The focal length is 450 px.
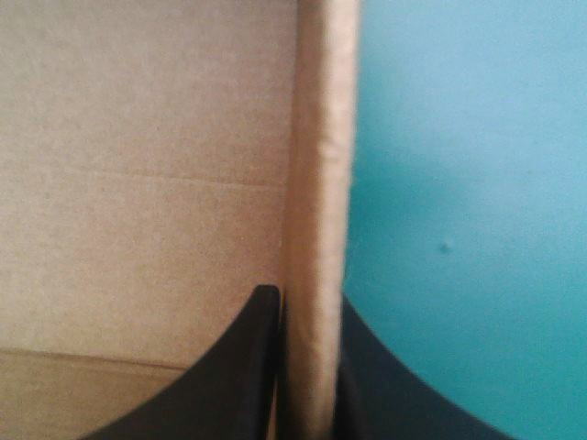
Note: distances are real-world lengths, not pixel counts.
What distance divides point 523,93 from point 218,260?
11.6 centimetres

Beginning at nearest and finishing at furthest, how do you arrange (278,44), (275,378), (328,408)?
1. (328,408)
2. (275,378)
3. (278,44)

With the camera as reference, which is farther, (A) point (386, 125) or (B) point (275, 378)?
(A) point (386, 125)

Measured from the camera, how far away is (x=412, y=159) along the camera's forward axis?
155mm

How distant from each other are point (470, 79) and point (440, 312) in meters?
0.08

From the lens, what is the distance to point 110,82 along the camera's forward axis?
152 mm

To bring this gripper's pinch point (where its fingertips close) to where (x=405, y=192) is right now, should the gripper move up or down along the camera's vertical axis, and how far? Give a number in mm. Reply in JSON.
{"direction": "up", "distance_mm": 34}

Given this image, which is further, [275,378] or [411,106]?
[411,106]

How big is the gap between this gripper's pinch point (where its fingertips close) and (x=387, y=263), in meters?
0.06

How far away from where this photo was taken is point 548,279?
0.529ft

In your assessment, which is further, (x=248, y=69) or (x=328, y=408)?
(x=248, y=69)

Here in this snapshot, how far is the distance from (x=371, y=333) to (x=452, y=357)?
0.10 meters

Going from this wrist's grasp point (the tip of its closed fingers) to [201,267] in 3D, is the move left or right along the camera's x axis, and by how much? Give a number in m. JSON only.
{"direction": "left", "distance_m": 0.035}

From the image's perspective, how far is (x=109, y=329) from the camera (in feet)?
0.57

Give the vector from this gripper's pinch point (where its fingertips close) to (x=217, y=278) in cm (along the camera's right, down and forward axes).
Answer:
(-2.9, -0.3, 4.3)

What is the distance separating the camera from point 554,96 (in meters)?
0.14

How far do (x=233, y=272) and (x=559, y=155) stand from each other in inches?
4.62

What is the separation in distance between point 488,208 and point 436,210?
0.057 ft

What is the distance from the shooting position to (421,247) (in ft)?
0.53

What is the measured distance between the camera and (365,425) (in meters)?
0.06

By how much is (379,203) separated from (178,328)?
88 mm

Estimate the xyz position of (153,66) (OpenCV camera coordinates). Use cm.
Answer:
(-4.6, -4.4, 15.0)

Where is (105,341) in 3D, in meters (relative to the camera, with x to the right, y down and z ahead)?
(-0.072, 0.055, 0.175)

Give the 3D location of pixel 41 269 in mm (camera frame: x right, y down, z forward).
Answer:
(-93, 26, 170)

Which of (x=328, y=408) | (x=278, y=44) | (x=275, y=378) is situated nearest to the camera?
(x=328, y=408)

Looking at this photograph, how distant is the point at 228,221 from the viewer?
0.16 metres

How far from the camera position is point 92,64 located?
151 mm
